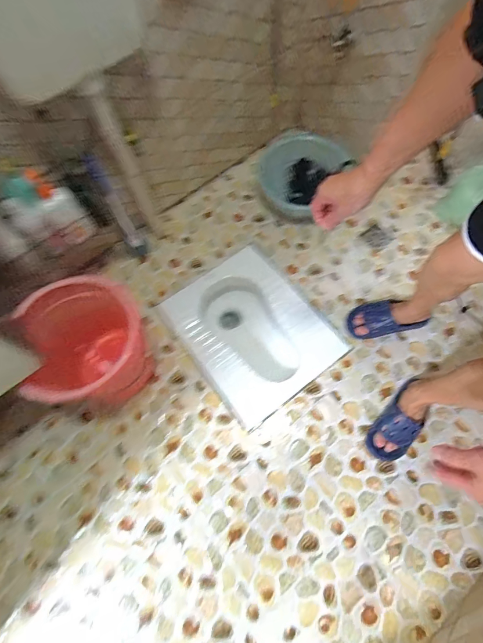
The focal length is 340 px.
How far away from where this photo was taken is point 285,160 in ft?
4.03

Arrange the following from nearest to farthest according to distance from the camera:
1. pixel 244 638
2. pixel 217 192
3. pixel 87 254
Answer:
1. pixel 244 638
2. pixel 87 254
3. pixel 217 192

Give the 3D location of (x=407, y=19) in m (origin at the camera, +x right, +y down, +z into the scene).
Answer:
(0.412, -0.738, 0.857)

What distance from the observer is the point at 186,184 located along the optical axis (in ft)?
4.25

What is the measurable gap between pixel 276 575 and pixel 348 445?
38.8 cm

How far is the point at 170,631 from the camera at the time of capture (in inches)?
32.61

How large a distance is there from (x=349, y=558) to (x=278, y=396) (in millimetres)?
462

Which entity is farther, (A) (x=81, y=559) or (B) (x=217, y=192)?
(B) (x=217, y=192)

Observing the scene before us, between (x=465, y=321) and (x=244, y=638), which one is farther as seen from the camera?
(x=465, y=321)

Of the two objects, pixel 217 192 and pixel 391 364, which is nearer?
pixel 391 364

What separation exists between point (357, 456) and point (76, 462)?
2.690 feet

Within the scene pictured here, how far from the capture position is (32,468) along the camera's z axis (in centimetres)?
99.7

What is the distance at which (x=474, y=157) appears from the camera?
1.19 meters

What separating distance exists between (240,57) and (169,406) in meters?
1.12

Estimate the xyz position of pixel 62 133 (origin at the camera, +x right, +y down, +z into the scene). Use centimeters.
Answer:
(-45.1, -47.7, 91.0)

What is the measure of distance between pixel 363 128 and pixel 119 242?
91.9 centimetres

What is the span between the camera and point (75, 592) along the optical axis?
0.88 m

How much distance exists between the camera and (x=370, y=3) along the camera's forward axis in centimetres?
92.5

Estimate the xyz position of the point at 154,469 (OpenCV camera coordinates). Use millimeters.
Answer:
(-251, 436, 976)

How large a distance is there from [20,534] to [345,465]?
0.93 metres

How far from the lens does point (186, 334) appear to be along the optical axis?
44.09 inches

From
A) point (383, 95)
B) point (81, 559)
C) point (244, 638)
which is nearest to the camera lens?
point (244, 638)

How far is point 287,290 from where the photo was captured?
116.0cm
